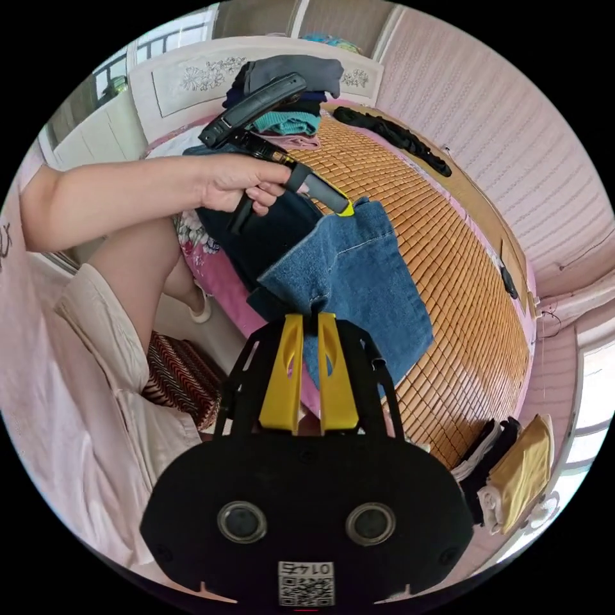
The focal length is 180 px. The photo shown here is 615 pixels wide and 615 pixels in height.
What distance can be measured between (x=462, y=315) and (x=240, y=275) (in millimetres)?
555

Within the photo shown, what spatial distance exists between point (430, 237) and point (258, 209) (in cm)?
50.0

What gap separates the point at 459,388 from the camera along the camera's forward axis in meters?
0.327

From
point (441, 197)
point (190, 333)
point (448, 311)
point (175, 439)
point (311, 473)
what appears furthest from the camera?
point (190, 333)

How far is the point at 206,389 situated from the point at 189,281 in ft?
1.077

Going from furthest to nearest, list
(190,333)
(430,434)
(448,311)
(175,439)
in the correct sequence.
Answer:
(190,333)
(448,311)
(430,434)
(175,439)

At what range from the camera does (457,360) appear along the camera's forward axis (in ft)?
1.126

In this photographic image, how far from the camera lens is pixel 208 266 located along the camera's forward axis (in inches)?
12.58

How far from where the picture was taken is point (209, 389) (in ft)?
1.435

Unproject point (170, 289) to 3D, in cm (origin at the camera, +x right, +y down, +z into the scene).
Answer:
(-40.2, -7.1, 43.4)

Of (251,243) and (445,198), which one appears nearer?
(251,243)

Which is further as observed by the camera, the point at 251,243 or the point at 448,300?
the point at 448,300

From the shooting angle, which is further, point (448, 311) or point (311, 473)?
point (448, 311)

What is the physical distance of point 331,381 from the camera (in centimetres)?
7.4

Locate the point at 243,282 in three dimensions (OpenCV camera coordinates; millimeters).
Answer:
(-113, -56, 301)

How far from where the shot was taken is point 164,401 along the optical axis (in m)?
0.236

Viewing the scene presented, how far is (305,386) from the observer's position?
0.987ft

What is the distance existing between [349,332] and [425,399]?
35.0cm

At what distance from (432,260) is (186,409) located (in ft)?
2.226

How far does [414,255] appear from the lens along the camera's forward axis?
1.309ft

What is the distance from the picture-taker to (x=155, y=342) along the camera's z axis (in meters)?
0.359

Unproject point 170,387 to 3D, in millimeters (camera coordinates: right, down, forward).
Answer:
(-278, 149, 283)

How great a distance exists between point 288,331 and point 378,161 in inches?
30.34
